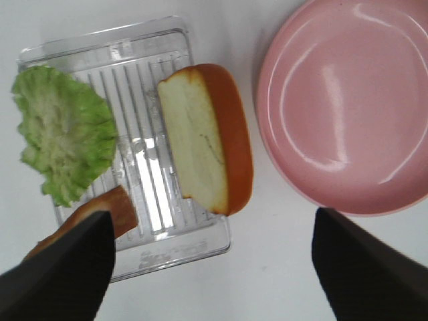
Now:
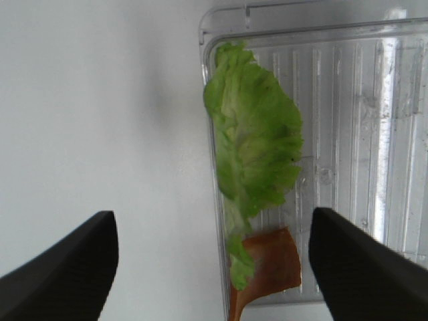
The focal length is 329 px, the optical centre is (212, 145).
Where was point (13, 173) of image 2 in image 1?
out of view
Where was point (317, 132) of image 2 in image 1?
[126, 118]
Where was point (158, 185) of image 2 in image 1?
[25, 169]
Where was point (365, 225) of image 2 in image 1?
[173, 176]
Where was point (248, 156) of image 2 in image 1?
[78, 136]
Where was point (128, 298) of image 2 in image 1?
[15, 260]
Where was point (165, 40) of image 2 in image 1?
[17, 74]
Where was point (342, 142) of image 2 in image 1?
[143, 123]
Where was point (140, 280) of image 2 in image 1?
[23, 244]
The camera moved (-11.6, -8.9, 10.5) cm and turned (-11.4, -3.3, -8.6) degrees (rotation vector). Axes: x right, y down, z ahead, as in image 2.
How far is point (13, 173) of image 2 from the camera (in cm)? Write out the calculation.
Match in image 1: out of view, so can't triangulate
Estimated depth ≈ 20.3 cm
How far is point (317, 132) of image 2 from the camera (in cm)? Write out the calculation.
Match in image 1: (126, 118)
Lens distortion: small
Without the rotation = (126, 118) rotated by (11.4, 3.3, 8.6) degrees = (153, 39)
Disparity in x = 153 - 317 = -164 px
Pixels from centre = 153 - 212 = -59 px
Depth = (focal length · move right - pixels from centre · move ahead) / disparity = (329 · (-11.6) - (-59) · 10.5) / (-164) = (-3816.4 - (-619.5)) / (-164) = -3196.9 / (-164) = 19.5 cm
